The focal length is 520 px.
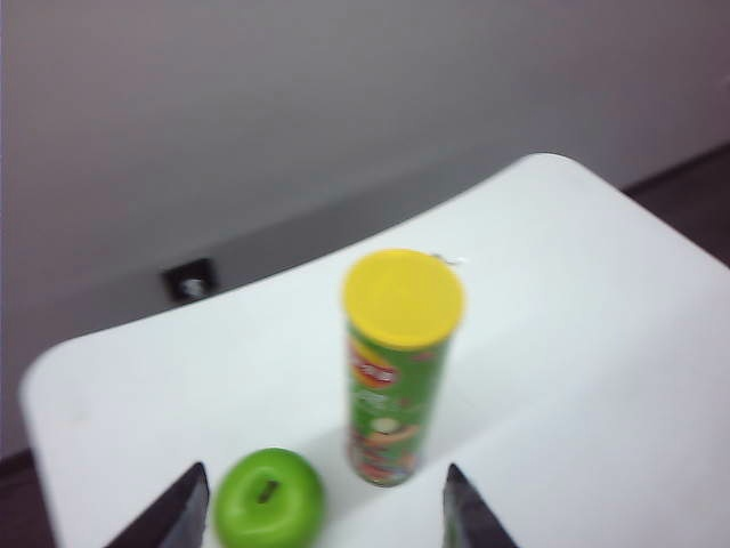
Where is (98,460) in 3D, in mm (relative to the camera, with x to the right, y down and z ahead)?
(-227, 153, 429)

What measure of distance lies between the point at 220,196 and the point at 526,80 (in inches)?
26.27

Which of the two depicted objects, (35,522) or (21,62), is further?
(35,522)

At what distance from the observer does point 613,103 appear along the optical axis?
131.2cm

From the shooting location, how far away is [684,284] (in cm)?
58.5

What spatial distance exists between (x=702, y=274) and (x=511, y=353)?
266 millimetres

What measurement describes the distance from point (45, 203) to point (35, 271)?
12.7cm

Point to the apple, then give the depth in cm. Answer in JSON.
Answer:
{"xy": [270, 529], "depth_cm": 34.7}

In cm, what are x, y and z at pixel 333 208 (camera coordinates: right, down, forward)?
(-8.2, -13.4, 103.6)

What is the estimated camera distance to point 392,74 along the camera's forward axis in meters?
0.890

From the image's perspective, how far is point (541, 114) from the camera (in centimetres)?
118.4

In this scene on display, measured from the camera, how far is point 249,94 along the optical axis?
779 millimetres

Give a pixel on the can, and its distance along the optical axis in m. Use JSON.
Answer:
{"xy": [394, 378], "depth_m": 0.284}

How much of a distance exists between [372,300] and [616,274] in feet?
1.363

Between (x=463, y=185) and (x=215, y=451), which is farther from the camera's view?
(x=463, y=185)

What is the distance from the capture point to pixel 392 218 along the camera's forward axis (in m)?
1.150

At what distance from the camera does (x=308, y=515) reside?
359 millimetres

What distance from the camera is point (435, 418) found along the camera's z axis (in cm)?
46.4

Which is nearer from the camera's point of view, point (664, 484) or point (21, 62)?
point (664, 484)
